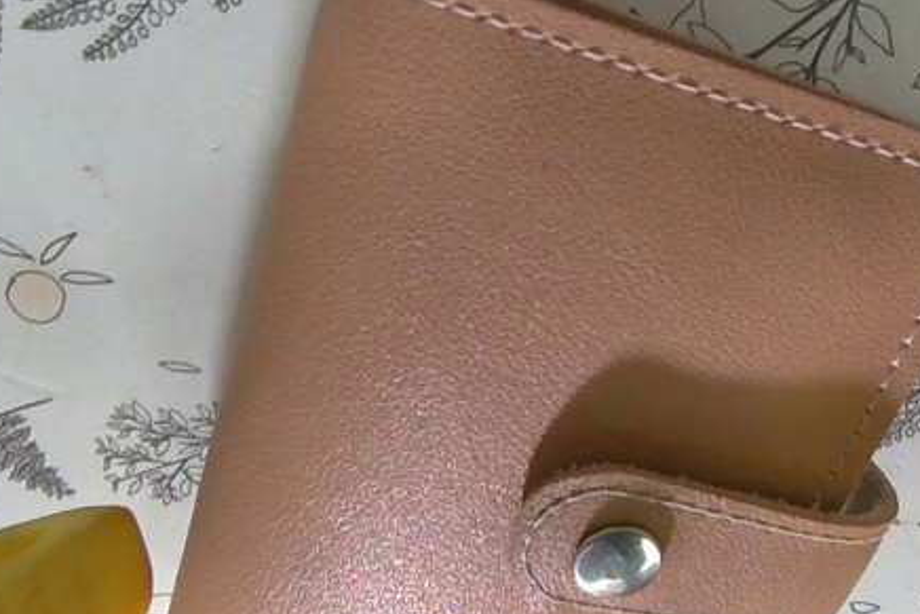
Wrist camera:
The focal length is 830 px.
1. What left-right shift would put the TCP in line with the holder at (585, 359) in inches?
Right 0.1 inches.
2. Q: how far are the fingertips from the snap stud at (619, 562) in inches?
0.3 inches.
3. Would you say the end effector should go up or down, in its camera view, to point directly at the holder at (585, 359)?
Up.
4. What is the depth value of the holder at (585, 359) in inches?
3.5 inches.
